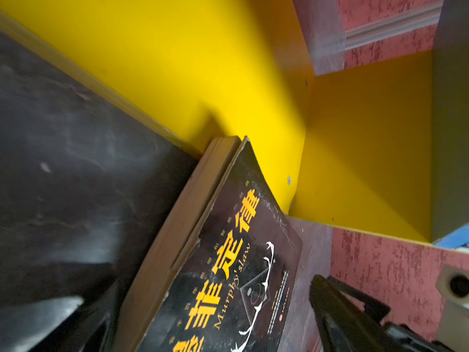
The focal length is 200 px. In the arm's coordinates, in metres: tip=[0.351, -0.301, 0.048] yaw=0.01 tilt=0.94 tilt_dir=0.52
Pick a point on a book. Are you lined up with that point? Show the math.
Book: at (226, 274)
Spot straight below the gripper: (200, 282)
Gap right in the image ~ 0.023 m
Gap up in the image ~ -0.006 m, ignoring height (the point only appears above the landing spot because of the viewpoint)
Image right, in the arm's axes = (cos(yaw), sin(yaw)) = (cos(0.01), sin(0.01)) = (1.000, 0.010)
Image up, in the arm's axes = (-sin(yaw), cos(yaw)) = (-0.010, 1.000)
Move = gap right * image right + gap up * image up = 0.023 * (1.000, 0.010) + (-0.006) * (-0.010, 1.000) = (0.023, -0.006) m
Goal = tip + move = (0.351, -0.301) + (0.023, -0.006) = (0.374, -0.307) m
Length of the move = sqrt(0.023**2 + (-0.006)**2) = 0.024 m
Lined up (within 0.02 m)? 0.024 >= 0.02, so no
